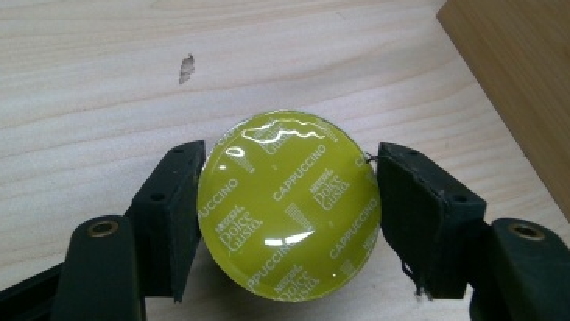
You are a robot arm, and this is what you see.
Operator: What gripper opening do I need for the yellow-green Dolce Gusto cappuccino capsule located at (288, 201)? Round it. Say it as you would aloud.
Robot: Five centimetres.
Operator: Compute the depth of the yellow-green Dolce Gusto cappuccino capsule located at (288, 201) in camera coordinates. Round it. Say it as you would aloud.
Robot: Eight centimetres.
